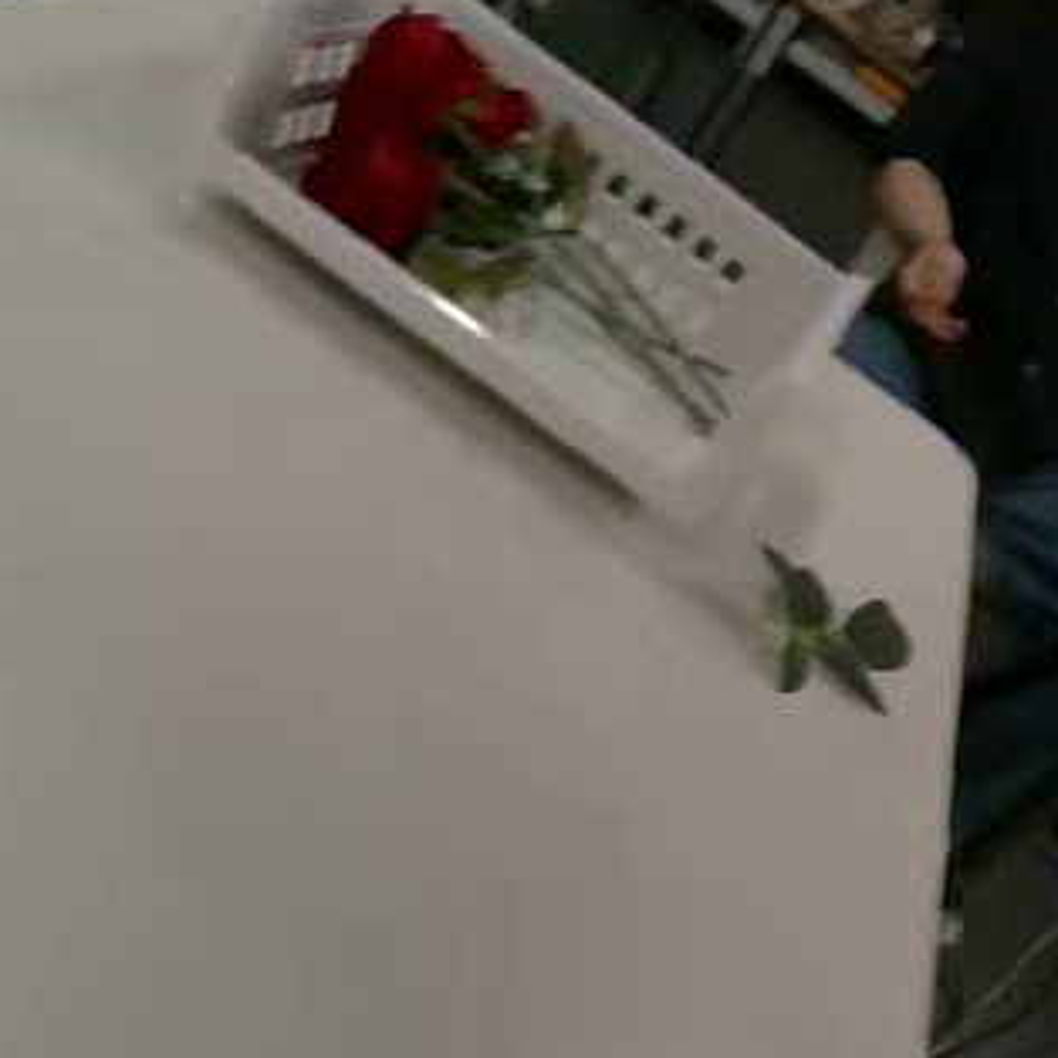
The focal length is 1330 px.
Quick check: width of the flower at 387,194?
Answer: 75mm
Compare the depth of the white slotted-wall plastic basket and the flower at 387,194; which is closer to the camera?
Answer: the flower
